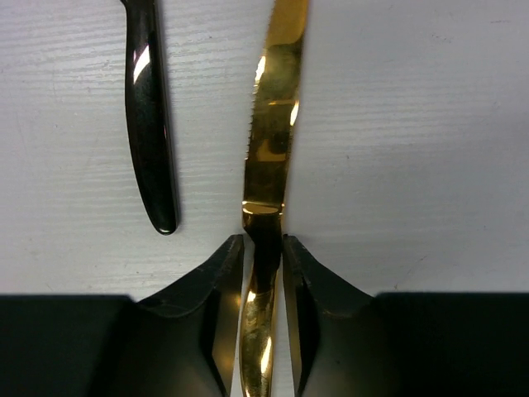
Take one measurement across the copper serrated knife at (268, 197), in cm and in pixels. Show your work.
Actual span ≈ 1.8 cm
Endpoints: (244, 195), (283, 199)
Span in pixels = √((283 - 244)² + (199 - 195)²) = 39 px
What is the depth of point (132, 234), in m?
0.151
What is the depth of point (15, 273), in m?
0.157
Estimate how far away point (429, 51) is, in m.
0.131
